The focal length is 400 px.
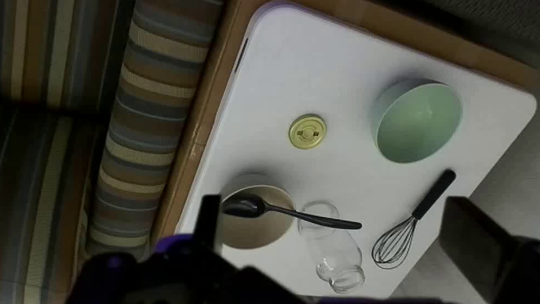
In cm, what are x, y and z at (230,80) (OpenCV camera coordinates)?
(-6.4, -11.4, 65.0)

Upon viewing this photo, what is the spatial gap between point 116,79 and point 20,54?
0.180 m

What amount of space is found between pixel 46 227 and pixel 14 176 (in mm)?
113

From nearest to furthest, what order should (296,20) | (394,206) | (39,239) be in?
(296,20) → (39,239) → (394,206)

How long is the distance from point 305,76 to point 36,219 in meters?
0.570

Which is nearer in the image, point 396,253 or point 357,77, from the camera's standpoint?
point 357,77

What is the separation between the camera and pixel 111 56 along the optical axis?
2.739 ft

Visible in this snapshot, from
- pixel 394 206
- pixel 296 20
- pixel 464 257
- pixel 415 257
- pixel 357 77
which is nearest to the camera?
pixel 464 257

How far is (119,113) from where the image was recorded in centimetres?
70.0

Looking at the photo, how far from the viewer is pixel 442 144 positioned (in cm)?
70.6

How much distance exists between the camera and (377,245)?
924mm

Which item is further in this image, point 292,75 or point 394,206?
point 394,206

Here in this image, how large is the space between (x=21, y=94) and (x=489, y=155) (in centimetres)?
97.8

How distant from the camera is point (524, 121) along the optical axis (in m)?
0.819

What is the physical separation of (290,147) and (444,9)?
361mm

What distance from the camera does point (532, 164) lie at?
1027 millimetres

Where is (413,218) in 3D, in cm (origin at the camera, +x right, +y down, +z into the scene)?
(31.3, 14.5, 88.5)

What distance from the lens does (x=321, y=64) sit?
25.62 inches

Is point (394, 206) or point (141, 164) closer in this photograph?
point (141, 164)

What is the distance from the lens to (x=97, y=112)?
892 mm

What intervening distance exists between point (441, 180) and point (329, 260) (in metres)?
0.310

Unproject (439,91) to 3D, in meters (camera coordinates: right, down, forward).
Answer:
(0.271, -0.096, 0.659)

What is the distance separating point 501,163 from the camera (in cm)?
108.8
